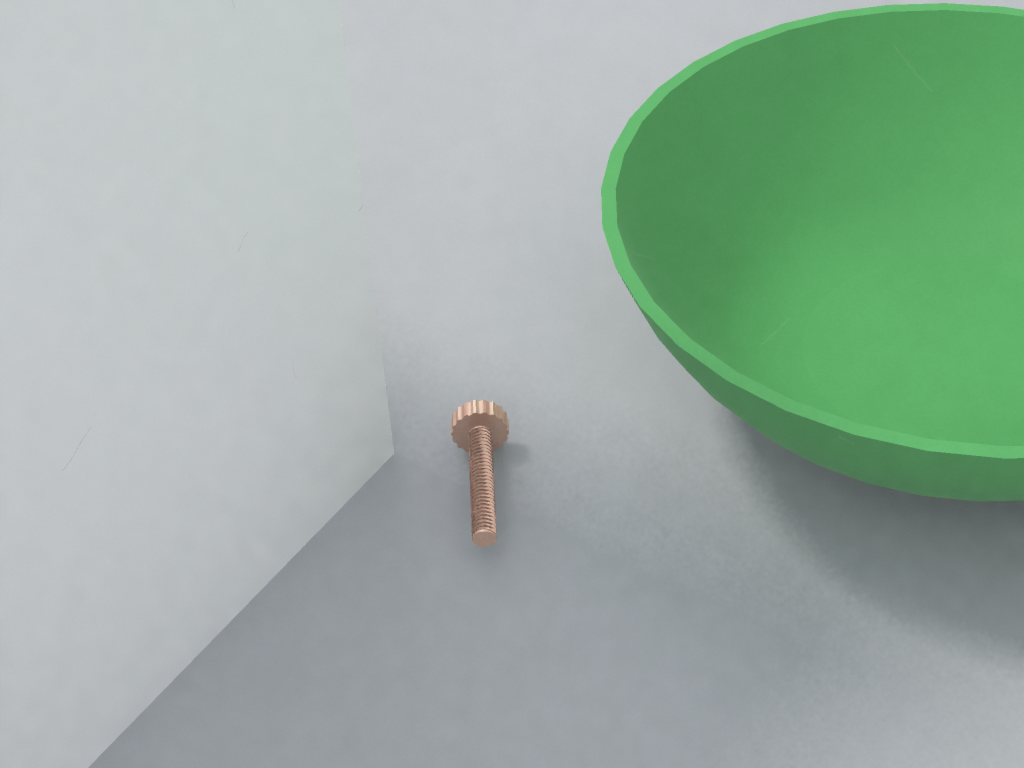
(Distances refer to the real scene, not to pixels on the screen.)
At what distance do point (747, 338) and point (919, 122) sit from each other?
0.073m

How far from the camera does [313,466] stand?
36.3 cm

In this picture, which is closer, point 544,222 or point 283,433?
point 283,433

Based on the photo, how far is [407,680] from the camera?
0.345 metres

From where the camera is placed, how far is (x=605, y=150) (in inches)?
18.34

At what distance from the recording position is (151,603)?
33.2 cm

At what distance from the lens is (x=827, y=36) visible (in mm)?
423

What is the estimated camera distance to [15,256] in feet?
0.889

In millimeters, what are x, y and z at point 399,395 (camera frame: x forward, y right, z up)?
(403, -24, -2)

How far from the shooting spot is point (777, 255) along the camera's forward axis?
0.418m

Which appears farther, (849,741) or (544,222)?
(544,222)

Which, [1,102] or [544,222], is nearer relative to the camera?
[1,102]

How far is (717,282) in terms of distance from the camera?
40.5cm

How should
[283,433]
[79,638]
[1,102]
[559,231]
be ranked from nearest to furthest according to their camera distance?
1. [1,102]
2. [79,638]
3. [283,433]
4. [559,231]

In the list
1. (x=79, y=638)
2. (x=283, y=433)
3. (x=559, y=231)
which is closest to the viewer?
(x=79, y=638)

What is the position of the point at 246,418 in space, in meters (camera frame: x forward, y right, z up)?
(0.337, -0.048, -0.006)

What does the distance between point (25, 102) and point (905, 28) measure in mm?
231

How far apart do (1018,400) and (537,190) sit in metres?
0.130

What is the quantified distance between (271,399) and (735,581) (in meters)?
0.096

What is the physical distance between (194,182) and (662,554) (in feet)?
0.403

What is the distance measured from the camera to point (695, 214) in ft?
1.337

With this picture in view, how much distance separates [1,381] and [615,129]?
229 millimetres

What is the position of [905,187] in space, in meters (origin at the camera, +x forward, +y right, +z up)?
(0.430, 0.091, 0.045)
